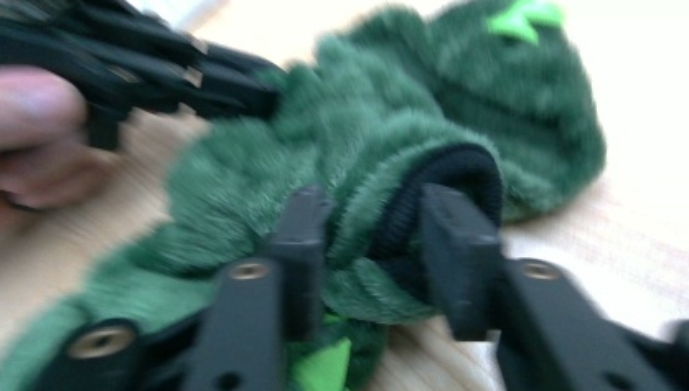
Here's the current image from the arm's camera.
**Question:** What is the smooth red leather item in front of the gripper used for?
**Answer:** The item in front of the gripper is fuzzy green fabric, not smooth red leather.

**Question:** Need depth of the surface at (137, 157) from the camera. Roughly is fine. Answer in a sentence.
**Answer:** It's roughly 9in from the lens.

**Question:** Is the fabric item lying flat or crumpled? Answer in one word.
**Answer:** Crumpled

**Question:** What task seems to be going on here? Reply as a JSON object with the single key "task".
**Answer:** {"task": "handling a soft cloth item with grippers"}

